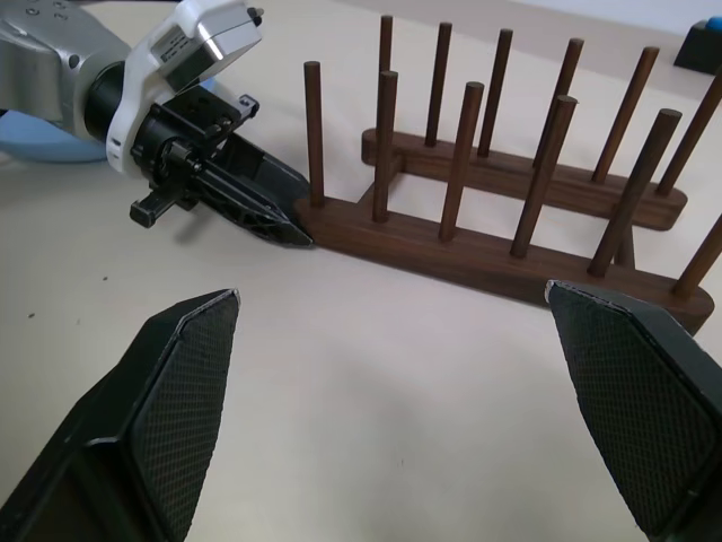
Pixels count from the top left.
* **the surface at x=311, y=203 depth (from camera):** 25.3 centimetres
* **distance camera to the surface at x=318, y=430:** 17.6 centimetres
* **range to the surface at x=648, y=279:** 21.2 centimetres
